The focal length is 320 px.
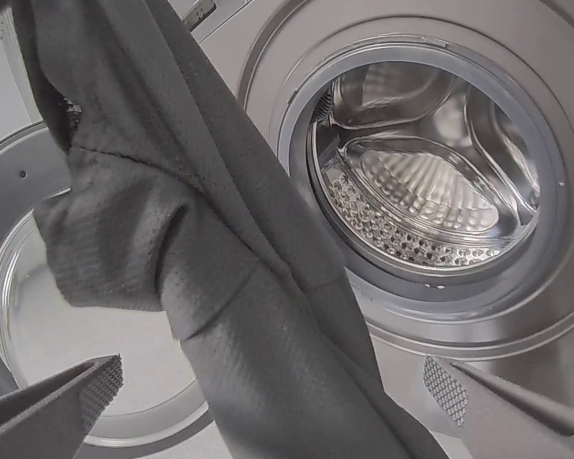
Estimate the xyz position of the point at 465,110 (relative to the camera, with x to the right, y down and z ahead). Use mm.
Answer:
(307, -196, 492)

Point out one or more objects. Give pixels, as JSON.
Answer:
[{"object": "garment", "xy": [250, 280]}]

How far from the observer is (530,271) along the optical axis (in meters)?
0.276

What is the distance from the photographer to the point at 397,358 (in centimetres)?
45.9

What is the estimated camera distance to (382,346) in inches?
18.24

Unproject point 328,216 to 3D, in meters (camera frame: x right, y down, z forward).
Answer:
(0.062, -0.019, 0.482)

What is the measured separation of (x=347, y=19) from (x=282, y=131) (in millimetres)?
154

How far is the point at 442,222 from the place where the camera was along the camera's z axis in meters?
0.566

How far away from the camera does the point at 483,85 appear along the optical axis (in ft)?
0.738

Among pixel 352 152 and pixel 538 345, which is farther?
pixel 352 152

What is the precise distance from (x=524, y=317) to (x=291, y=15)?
403 mm

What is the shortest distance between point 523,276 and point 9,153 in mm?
542

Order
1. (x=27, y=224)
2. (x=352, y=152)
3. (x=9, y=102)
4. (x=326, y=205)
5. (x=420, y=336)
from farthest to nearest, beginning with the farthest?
1. (x=9, y=102)
2. (x=352, y=152)
3. (x=326, y=205)
4. (x=420, y=336)
5. (x=27, y=224)

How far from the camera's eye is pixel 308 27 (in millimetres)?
291

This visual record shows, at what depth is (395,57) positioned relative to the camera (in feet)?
0.833

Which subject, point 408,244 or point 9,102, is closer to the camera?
point 408,244

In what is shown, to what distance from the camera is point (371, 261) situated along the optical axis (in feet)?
1.566

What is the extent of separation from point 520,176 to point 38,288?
71.9 cm
